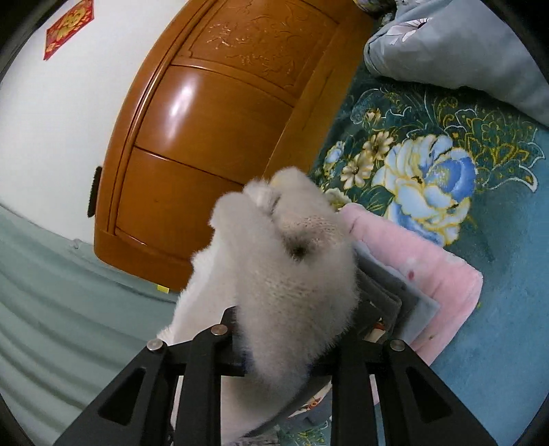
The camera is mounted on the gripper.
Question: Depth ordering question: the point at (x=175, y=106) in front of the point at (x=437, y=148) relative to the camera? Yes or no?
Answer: no

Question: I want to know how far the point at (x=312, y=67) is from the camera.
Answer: Close to 15.8 in.

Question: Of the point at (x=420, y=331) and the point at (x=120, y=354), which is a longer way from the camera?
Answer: My answer is the point at (x=120, y=354).

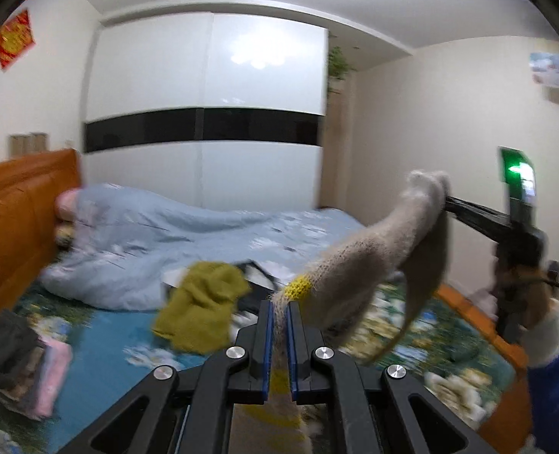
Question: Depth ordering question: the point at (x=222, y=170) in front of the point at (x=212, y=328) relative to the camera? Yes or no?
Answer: no

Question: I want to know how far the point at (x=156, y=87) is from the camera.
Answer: Close to 57.3 in.

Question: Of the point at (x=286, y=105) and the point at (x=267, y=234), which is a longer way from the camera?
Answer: My answer is the point at (x=286, y=105).

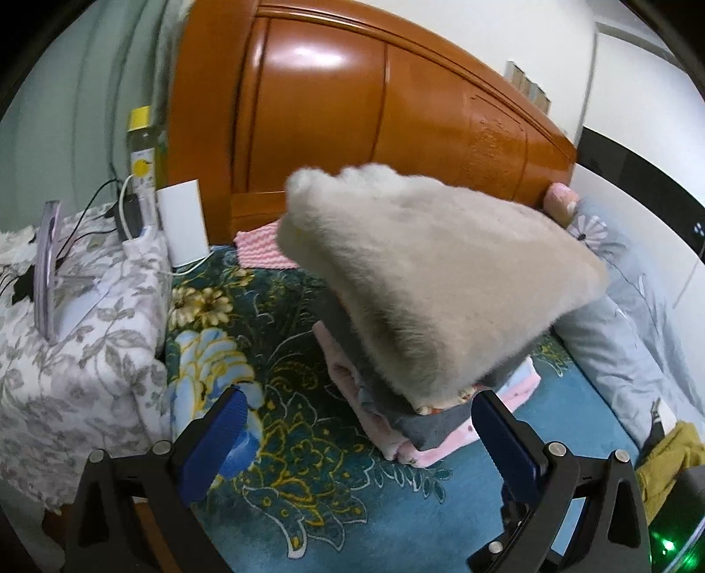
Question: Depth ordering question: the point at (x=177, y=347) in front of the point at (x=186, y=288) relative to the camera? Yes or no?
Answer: yes

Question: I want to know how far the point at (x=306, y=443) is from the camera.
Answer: Close to 9.8 in.

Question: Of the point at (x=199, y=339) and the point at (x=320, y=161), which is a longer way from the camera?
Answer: My answer is the point at (x=320, y=161).

